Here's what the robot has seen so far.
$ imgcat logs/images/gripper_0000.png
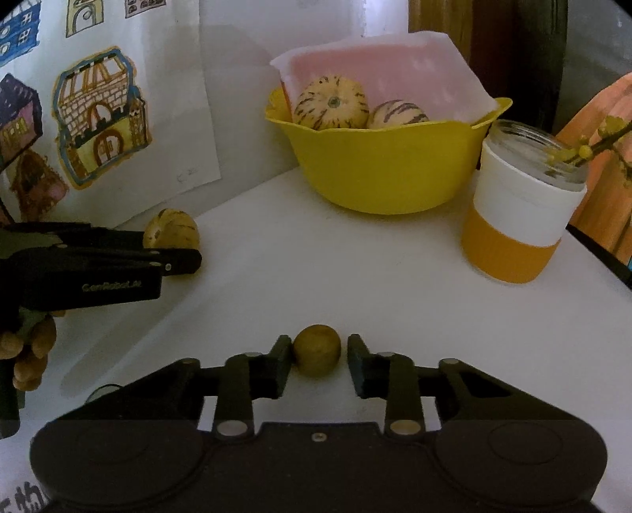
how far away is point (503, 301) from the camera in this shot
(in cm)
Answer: 18.5
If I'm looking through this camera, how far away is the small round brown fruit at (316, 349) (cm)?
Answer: 13.3
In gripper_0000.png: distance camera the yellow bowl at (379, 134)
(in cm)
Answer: 15.9
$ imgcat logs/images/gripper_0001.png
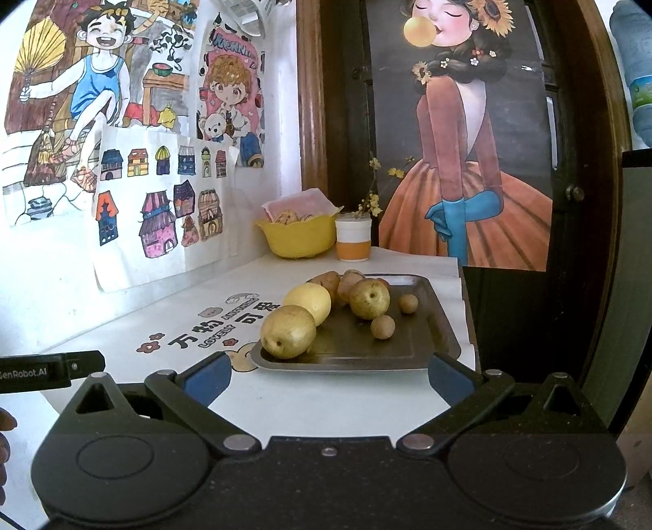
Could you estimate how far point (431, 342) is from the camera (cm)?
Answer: 31.2
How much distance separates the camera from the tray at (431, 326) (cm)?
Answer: 34.9
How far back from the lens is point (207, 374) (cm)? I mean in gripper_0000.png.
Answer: 8.6
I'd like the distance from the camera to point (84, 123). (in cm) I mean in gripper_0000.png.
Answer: 14.8
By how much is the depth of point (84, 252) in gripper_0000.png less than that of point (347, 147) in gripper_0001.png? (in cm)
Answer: 84.8
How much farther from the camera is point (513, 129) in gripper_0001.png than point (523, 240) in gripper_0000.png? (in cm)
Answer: 58.7
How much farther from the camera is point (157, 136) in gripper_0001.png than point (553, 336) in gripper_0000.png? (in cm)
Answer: 26.5
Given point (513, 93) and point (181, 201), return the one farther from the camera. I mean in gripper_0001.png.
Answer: point (513, 93)
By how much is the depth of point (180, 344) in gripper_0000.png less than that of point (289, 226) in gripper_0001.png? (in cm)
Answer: 48.6
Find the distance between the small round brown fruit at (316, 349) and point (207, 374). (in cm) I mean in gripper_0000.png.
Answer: 5.8
